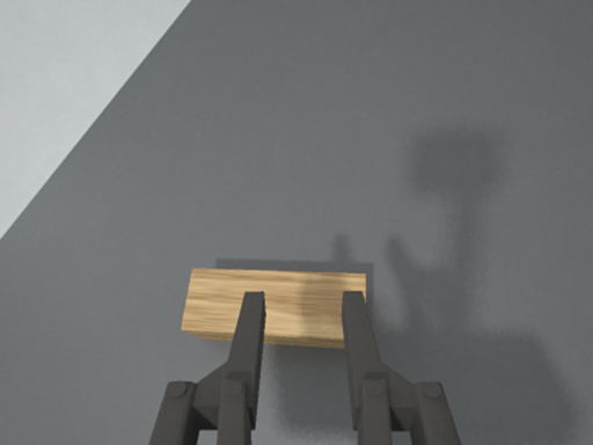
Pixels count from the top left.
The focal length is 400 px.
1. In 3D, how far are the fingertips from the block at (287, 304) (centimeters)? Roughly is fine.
The fingertips are 12 cm from the block at (287, 304).
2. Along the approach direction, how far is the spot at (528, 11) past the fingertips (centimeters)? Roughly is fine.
34 cm in the pointing direction.
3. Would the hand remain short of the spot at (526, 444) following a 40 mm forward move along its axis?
Nope
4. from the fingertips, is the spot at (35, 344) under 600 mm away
Yep
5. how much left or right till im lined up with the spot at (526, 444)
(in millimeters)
Just about 140 mm to the right.
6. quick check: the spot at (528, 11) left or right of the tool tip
Right, I think.
